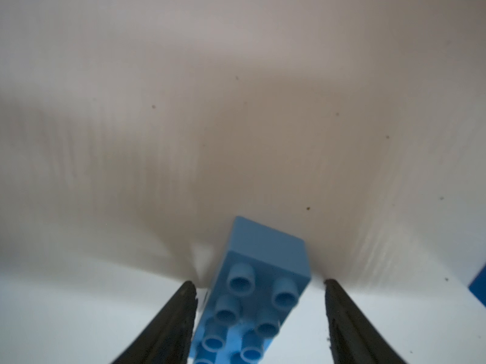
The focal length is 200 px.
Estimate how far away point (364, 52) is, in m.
0.066
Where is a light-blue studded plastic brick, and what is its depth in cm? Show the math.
Location: (263, 276)
Edge pixels: (212, 288), (288, 315)
Size in the image = sqrt((288 - 212)**2 + (315 - 288)**2) = 81 px
True size ~ 3.1 cm
Distance from the camera = focal length * true size / size in the image = 200 * 3.1 / 81 = 7.7 cm
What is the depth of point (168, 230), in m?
0.094
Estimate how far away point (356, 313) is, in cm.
7.4
